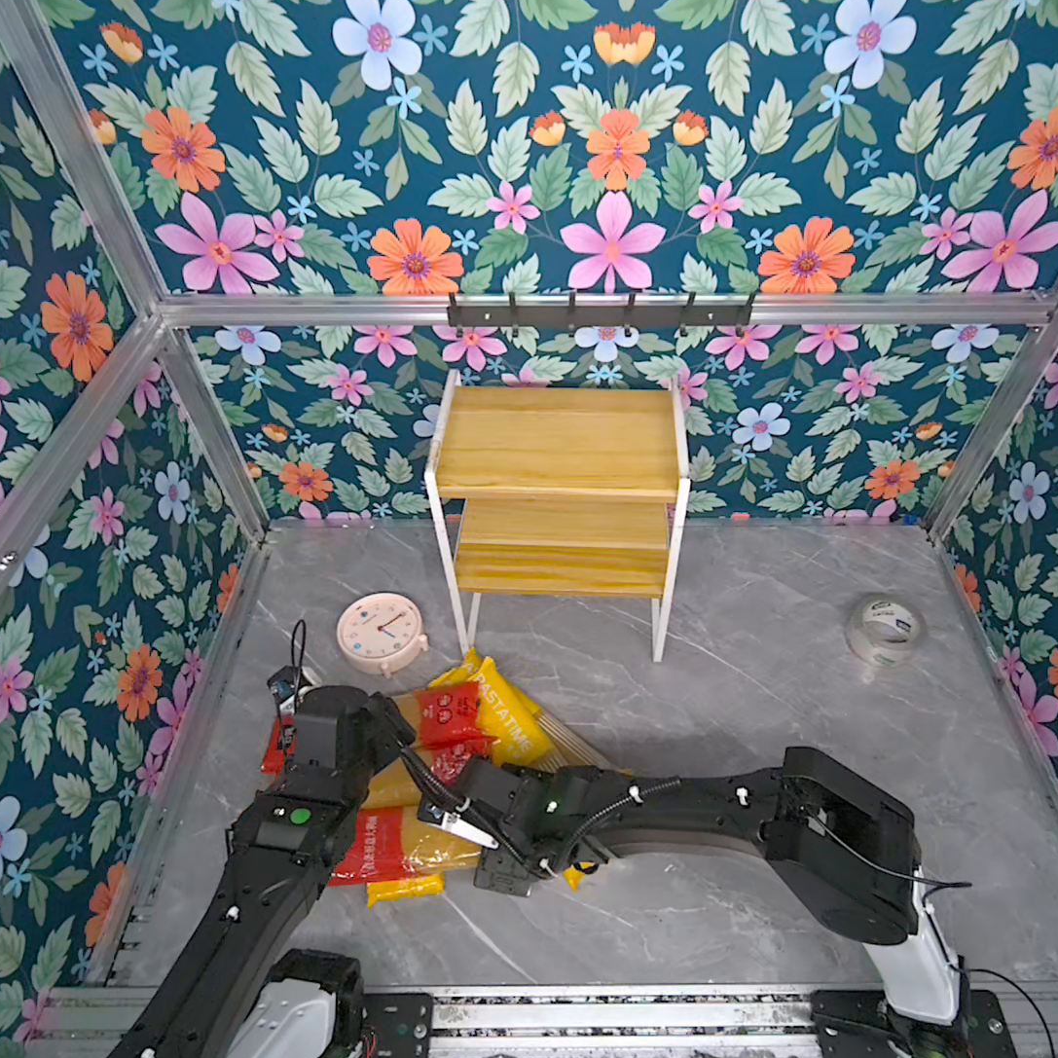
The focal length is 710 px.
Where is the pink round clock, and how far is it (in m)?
(383, 633), 1.057 m
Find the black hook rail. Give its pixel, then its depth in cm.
(512, 313), 94.1 cm
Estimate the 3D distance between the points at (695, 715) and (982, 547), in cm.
56.8
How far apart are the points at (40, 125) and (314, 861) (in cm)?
82.8
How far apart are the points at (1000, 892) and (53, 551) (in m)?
1.173
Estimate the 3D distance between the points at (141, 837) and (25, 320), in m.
0.646
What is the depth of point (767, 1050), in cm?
74.8
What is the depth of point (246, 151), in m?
0.812
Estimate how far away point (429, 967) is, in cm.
80.5
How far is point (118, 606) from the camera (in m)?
0.921
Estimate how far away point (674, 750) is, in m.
0.947
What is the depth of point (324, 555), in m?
1.199
